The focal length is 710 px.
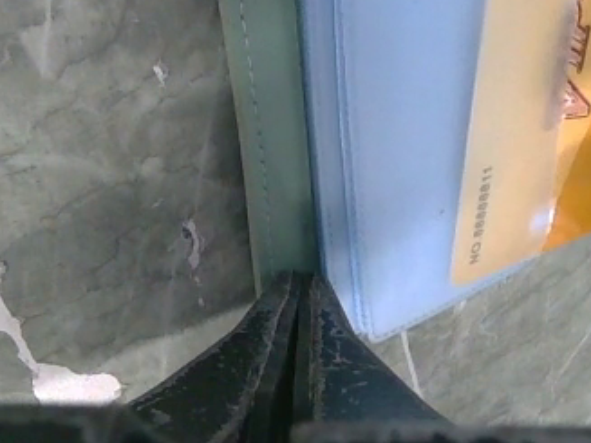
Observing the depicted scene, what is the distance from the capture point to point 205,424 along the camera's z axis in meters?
0.075

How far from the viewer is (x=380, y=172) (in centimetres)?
13.6

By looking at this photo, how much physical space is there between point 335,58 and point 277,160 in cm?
2.2

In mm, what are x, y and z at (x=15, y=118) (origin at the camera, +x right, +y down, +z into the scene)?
(-44, -16, 114)

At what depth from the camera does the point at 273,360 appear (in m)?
0.097

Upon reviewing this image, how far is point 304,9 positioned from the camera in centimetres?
11.8

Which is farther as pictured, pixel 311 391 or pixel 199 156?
pixel 199 156

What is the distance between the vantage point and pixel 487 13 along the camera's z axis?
5.09 inches

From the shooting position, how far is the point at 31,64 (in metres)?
0.111

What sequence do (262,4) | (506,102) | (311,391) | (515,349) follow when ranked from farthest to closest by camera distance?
1. (515,349)
2. (506,102)
3. (262,4)
4. (311,391)

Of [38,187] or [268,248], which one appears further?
[268,248]

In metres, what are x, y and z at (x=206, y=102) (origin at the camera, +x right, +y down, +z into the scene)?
(-0.016, -0.021, 0.127)

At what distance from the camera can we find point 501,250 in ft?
0.535

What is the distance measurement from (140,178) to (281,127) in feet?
0.088

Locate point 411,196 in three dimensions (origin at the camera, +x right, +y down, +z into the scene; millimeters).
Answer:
(24, -5, 142)

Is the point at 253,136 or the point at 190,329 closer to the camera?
the point at 253,136

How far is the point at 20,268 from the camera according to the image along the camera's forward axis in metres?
0.127

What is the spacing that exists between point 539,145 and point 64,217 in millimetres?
99

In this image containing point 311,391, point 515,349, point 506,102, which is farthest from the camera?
point 515,349

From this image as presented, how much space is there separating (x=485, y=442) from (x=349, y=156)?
10.2 centimetres

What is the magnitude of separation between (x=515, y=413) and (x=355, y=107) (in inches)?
5.41

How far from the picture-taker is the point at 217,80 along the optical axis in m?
0.126

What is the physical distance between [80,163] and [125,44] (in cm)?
2.2
